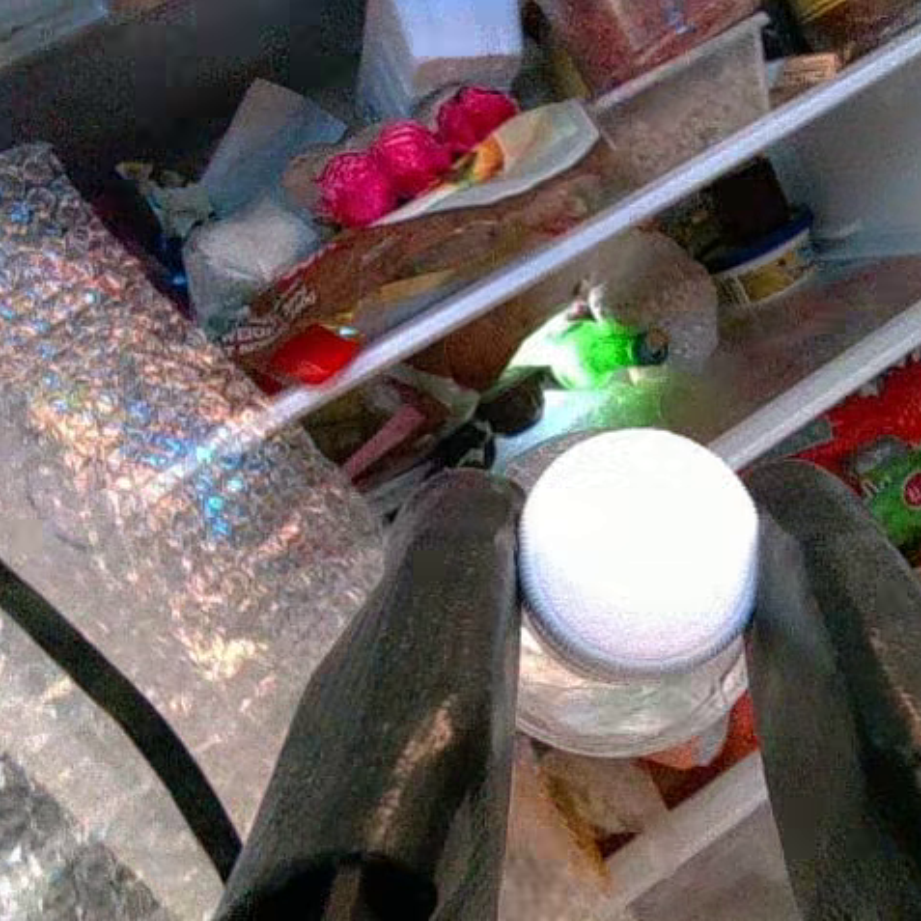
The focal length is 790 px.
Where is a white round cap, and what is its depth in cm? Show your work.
Pixel: (638, 524)
Edges: (639, 429), (639, 674)
Size in pixels = 674 - 429 = 245 px
Physical size ≈ 2.8 cm
Depth = focal length × physical size / size in pixels = 790 × 2.8 / 245 = 9.0 cm
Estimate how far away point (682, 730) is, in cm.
11.8
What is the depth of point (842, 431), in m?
0.539
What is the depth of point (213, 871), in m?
0.251
